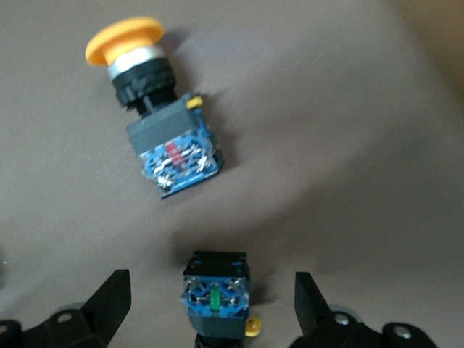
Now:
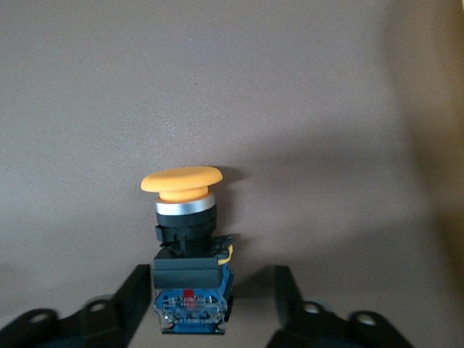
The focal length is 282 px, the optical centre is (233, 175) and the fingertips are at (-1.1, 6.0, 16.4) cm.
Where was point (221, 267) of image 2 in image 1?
[194, 115]
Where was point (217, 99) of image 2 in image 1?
out of view
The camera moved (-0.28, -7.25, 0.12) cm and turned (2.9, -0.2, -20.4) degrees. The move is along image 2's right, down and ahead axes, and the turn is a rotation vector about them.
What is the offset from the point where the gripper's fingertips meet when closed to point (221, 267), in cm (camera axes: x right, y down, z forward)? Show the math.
Match in image 1: (194, 115)
Lens distortion: small
Corrected for the turn = (194, 115) rotated by (-2.9, 0.2, 20.4) degrees = (216, 120)
Parallax in y = 120 - 267 = -147 px
Pixels from centre = 120 - 175 = -55 px
Depth = (focal length · move down - pixels from centre · move ahead) / parallax = (282 · (-7.25) - (-55) · 0.12) / (-147) = (-2044.5 - (-6.6)) / (-147) = -2037.9 / (-147) = 13.9 cm
Right of the camera = (x - centre x) · depth / focal length = (221 - 233) · 13.9 / 282 = -0.6 cm
Down from the camera = (y - centre y) · depth / focal length = (267 - 175) · 13.9 / 282 = 4.5 cm
From the fingertips = (right, down, depth) - fingertips = (-0.6, 4.5, 13.9) - (-1.1, 6.0, 16.4) = (0.5, -1.5, -2.5) cm
Between the fingers? maybe
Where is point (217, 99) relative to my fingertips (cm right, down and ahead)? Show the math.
Match in image 1: out of view, so can't triangulate
Estimated depth ≈ 15.0 cm
Right of the camera = (x - centre x) · depth / focal length = (217 - 233) · 15.0 / 282 = -0.9 cm
Down from the camera = (y - centre y) · depth / focal length = (99 - 175) · 15.0 / 282 = -4.0 cm
From the fingertips = (right, down, depth) - fingertips = (-0.9, -4.0, 15.0) - (-1.1, 6.0, 16.4) = (0.2, -10.0, -1.4) cm
Between the fingers? no
